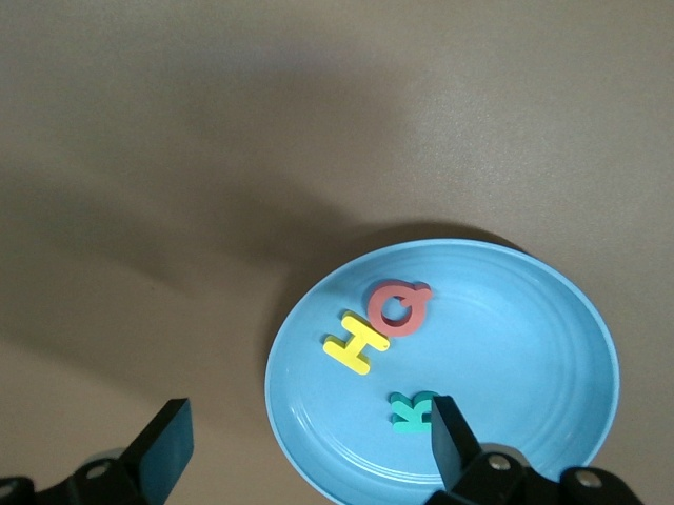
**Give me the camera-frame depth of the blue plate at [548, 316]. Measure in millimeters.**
228 mm.

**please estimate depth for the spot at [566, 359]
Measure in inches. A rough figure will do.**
9 in.

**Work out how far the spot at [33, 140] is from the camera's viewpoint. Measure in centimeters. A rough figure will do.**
22 cm.

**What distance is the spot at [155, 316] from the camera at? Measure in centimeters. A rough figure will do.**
25 cm.

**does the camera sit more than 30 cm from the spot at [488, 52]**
No.

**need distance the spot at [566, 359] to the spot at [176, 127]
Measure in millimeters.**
254 mm.

